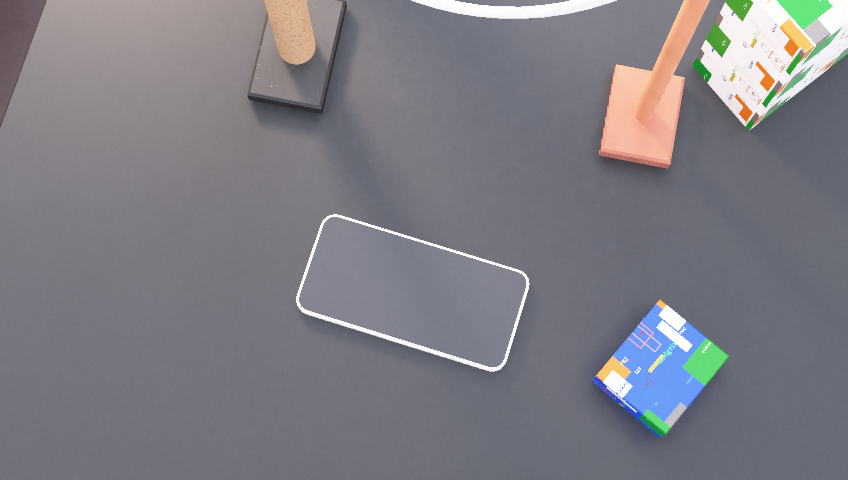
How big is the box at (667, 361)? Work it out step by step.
True size: about 7.4 cm
Edges: (627, 409), (695, 328)
Apparent size = sqrt((695 - 627)^2 + (409 - 328)^2) = 106 px
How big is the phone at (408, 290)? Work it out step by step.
True size: about 15.6 cm
Edges: (309, 260), (517, 324)
Apparent size = sqrt((517 - 309)^2 + (324 - 260)^2) = 218 px
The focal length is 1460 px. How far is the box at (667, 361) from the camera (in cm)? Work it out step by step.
Distance from the camera = focal length * true size / apparent size = 1460 * 7.4 / 106 = 101.9 cm
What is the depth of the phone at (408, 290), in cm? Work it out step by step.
Distance from the camera = focal length * true size / apparent size = 1460 * 15.6 / 218 = 104.5 cm
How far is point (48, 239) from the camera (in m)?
1.062
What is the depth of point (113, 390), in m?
1.038
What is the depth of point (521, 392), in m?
1.037
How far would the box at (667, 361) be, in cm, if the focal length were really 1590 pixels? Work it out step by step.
Distance from the camera = focal length * true size / apparent size = 1590 * 7.4 / 106 = 111.0 cm
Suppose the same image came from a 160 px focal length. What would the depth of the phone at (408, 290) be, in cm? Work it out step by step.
Distance from the camera = focal length * true size / apparent size = 160 * 15.6 / 218 = 11.4 cm
